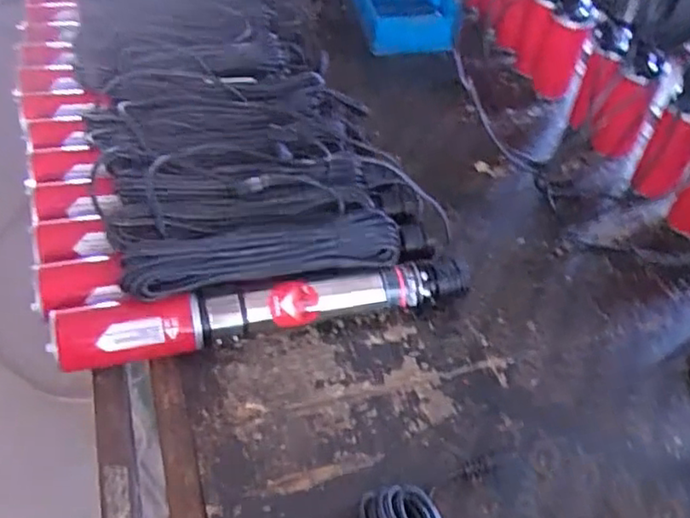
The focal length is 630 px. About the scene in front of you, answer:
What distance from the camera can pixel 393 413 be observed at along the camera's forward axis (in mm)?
759

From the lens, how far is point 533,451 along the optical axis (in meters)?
0.74

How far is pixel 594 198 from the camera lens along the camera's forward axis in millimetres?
1068

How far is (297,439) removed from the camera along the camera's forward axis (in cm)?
73.1

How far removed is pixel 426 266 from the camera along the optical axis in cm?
84.6

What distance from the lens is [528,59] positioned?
1.48m

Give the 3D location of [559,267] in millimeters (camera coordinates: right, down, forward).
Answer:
(327, 14, 967)

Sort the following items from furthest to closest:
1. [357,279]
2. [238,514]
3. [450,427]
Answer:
[357,279] → [450,427] → [238,514]

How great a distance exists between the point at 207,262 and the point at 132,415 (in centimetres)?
19.5

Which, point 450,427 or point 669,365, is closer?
point 450,427

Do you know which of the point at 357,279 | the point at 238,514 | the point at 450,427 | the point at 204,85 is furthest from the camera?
the point at 204,85

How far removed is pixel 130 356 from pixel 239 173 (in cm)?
28.9

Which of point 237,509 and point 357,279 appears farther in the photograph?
point 357,279

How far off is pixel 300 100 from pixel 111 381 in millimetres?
521

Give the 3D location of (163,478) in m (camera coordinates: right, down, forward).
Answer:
(-0.199, 0.240, 0.692)

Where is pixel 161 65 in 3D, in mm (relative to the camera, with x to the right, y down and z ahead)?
(-284, -299, 977)

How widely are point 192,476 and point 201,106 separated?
0.55 m

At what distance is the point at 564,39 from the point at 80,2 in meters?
1.02

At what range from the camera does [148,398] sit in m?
0.74

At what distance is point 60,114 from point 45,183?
139mm

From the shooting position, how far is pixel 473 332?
863 millimetres

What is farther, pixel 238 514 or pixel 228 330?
pixel 228 330

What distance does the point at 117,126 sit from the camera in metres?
0.90
